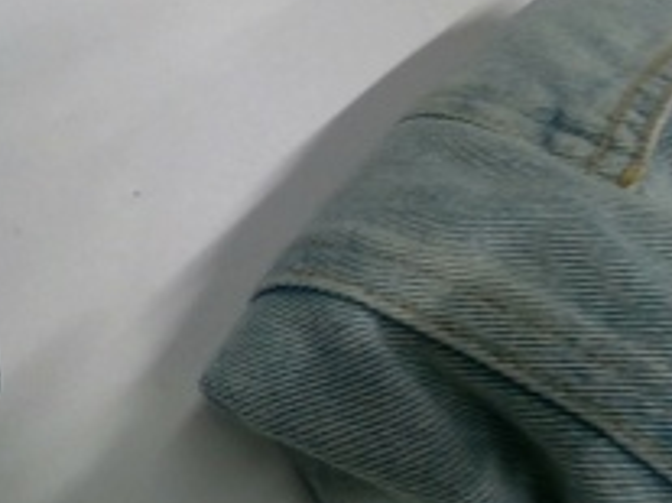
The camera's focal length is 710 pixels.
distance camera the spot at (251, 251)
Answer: The distance between the lens and the spot at (251, 251) is 0.152 meters.
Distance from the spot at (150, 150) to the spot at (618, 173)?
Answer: The estimated distance from the spot at (150, 150) to the spot at (618, 173) is 0.093 meters.
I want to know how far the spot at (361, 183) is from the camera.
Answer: The photo places the spot at (361, 183) at a depth of 0.137 meters.
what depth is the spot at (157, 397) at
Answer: Looking through the camera, the spot at (157, 397) is about 0.127 meters away.
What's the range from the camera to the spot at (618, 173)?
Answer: From the lens, the spot at (618, 173) is about 0.133 meters away.
